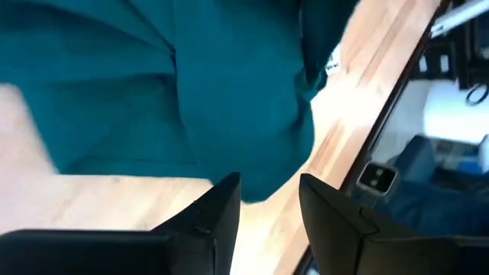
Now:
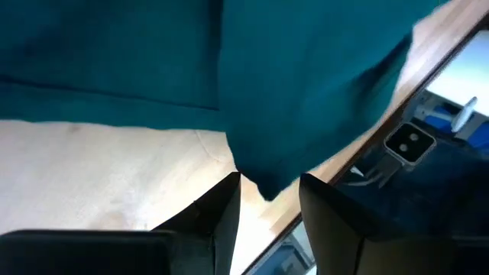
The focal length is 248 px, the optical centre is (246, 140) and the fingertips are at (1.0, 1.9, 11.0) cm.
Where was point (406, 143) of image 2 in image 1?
[375, 179]
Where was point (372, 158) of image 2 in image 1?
[355, 195]
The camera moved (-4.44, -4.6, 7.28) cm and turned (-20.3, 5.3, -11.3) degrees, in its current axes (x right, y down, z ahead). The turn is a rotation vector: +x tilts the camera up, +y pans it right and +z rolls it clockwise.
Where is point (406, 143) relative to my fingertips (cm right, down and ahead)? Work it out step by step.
Match in image 1: (375, 179)
Lens distortion: small
Without the rotation = (375, 179) rotated by (20.3, -5.3, 11.3) degrees = (345, 112)
Shift in x = 345 − 406 = -61 px
Pixels from centre = 345 − 246 = 99 px
Depth = (focal length × move right − pixels from centre × move ahead) ÷ shift = (248 × (-4.44) − 99 × 7.28) ÷ (-61) = (-1101.12 − 720.72) ÷ (-61) = -1821.84 ÷ (-61) = 29.9 cm
Right of the camera ≈ 19.5 cm
Down from the camera ≈ 0.5 cm
Offset = (right, down, depth) − fingertips = (19.5, 0.5, 29.9) − (1.0, 1.9, 11.0) = (18.5, -1.4, 18.9) cm
Between the fingers? no
